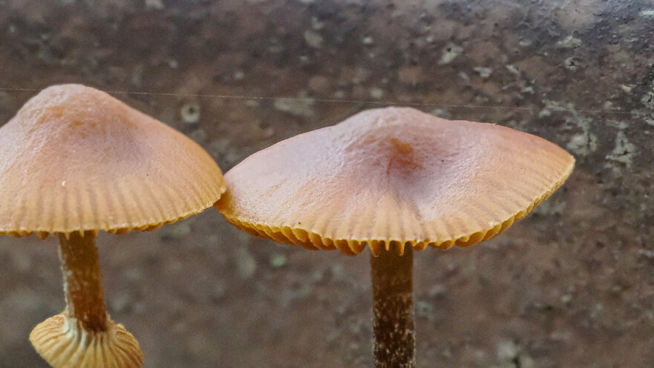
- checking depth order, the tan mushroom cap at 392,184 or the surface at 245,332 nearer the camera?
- The tan mushroom cap at 392,184
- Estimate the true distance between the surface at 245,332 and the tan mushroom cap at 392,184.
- 3.3 centimetres
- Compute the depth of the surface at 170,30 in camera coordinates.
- 7.9 centimetres
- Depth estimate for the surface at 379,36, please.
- 7.8 centimetres
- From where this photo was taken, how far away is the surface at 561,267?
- 8.0 centimetres
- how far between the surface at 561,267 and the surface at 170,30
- 4.3 centimetres
